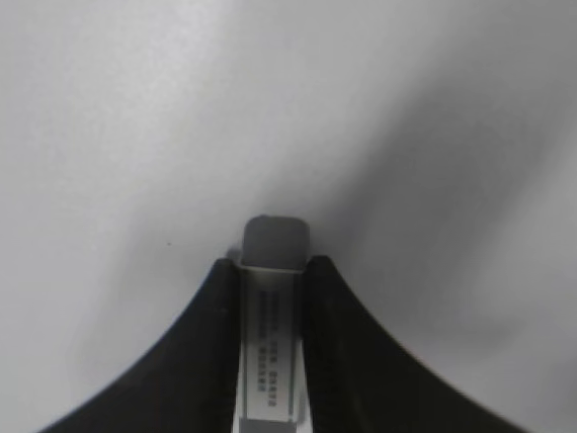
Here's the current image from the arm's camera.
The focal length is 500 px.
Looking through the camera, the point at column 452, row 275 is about 12.4 cm away.
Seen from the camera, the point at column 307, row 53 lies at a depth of 10.2 cm.
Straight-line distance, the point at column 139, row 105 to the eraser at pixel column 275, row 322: 6.0 cm.
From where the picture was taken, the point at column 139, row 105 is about 10.9 cm away.
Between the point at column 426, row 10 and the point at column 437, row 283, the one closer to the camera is the point at column 426, row 10.
